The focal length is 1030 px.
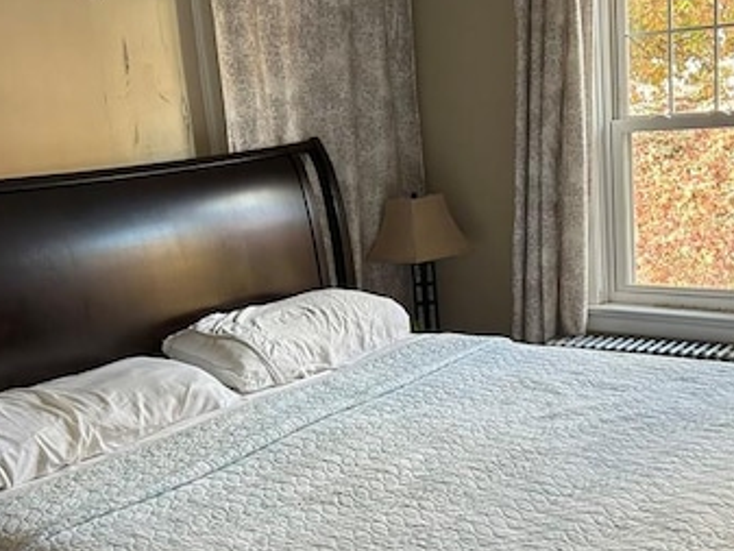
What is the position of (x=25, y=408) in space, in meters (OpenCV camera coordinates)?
(-0.80, 0.32, 2.51)

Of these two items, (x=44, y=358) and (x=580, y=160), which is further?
(x=580, y=160)

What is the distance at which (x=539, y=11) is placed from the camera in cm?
373

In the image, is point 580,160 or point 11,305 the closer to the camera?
point 11,305

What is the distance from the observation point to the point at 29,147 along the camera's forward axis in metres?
3.09

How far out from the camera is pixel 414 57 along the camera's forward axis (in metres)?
4.23

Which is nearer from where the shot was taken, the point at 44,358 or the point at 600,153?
the point at 44,358

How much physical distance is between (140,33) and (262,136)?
1.73 ft

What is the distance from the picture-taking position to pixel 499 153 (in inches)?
160

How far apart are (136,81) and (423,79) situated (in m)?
1.31

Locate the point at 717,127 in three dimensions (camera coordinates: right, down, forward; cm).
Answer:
(124, -52, 359)

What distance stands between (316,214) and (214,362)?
88cm

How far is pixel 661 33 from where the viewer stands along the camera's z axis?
12.1ft

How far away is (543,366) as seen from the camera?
9.73 feet

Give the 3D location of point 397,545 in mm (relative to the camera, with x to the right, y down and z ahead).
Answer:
(56, 494, 1865)

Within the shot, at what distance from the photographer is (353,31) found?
398 centimetres

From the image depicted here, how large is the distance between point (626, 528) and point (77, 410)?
1.36 metres

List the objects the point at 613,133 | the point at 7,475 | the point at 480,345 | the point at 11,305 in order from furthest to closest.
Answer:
the point at 613,133, the point at 480,345, the point at 11,305, the point at 7,475

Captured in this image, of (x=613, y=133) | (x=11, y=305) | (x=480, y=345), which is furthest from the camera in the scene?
(x=613, y=133)

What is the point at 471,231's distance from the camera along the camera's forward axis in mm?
4215

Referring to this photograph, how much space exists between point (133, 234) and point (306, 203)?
0.73 meters

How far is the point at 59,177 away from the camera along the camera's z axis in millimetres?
3012

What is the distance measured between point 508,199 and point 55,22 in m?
1.78
